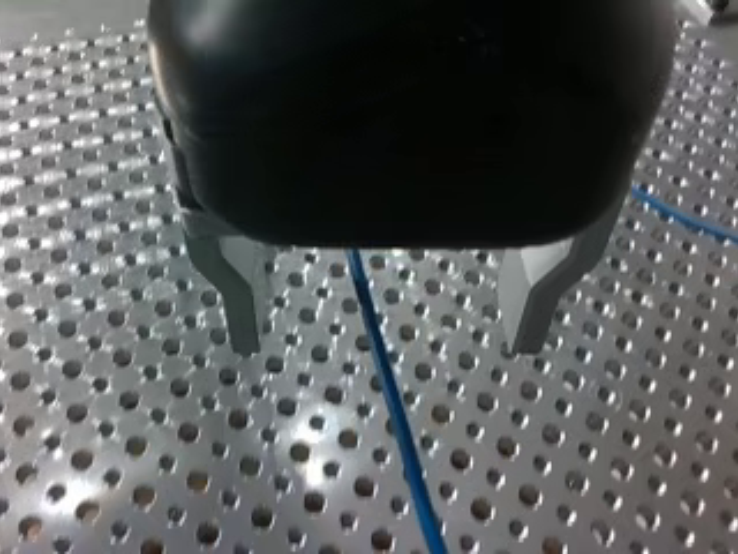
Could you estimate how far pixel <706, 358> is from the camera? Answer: Depth: 0.315 m.
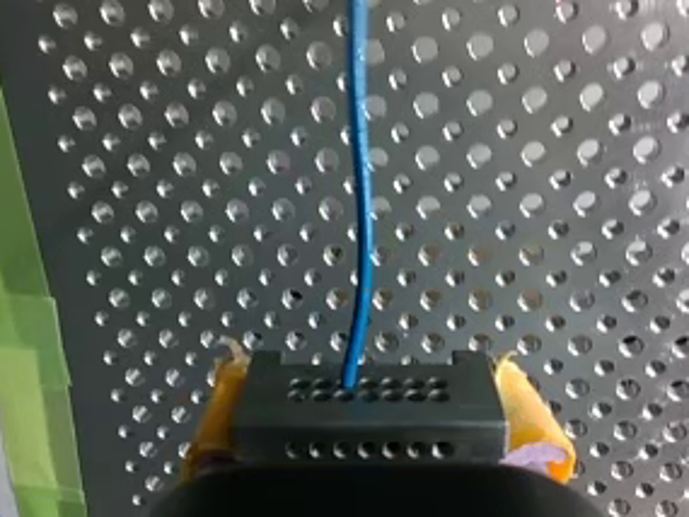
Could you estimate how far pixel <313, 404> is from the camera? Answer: Depth: 0.112 m.
